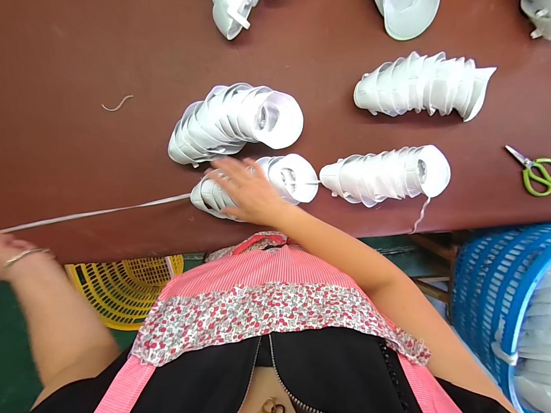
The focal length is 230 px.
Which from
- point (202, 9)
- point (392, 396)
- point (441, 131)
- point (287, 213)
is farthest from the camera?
point (441, 131)

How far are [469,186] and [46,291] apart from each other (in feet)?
3.313

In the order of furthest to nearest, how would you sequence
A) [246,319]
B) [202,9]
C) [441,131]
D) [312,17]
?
[441,131] → [312,17] → [202,9] → [246,319]

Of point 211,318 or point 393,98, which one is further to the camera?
point 393,98

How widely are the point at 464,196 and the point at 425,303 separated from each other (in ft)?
1.727

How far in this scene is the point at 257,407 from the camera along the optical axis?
17.4 cm

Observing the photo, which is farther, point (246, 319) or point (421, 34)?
point (421, 34)

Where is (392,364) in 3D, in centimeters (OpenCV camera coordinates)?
(9.6, 12.9, 19.2)

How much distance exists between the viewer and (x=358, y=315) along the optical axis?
0.220 metres

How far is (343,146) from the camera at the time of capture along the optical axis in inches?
24.74

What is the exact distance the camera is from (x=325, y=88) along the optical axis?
594 millimetres

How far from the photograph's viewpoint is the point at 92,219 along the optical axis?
55.2cm

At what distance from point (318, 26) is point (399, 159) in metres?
0.371

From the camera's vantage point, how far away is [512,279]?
0.651 m

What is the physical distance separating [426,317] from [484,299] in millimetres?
650

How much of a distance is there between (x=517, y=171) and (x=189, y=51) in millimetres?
905

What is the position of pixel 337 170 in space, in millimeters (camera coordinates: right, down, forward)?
(150, -86, 571)

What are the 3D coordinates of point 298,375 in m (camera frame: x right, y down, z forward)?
(0.018, 0.132, 0.183)

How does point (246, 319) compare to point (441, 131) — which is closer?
point (246, 319)

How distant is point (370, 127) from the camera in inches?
24.31

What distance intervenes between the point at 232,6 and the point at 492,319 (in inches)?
41.83

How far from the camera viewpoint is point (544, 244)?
2.051ft

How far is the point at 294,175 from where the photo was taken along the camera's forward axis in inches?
23.68
